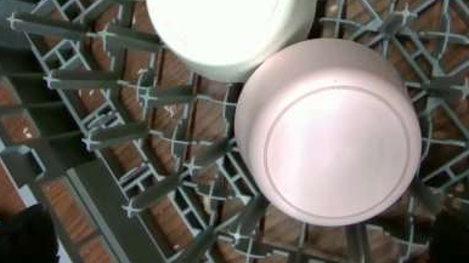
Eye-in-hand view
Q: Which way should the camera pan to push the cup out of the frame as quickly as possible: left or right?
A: left
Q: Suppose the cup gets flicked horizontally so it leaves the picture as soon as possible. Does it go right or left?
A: right
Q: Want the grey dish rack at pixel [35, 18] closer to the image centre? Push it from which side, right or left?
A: left
